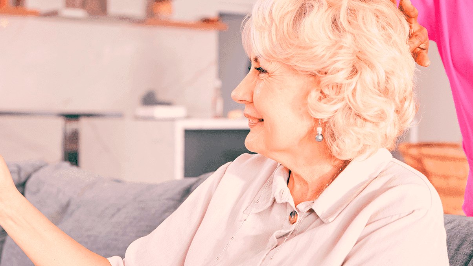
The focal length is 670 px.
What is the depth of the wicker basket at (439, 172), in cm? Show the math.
Edge pixels: (446, 142), (446, 213)
Actual size ≈ 27.6 cm
Apparent size = 213 − 142 = 71 px
Distance = focal length × actual size ÷ apparent size = 670 × 27.6 ÷ 71 = 260.5 cm
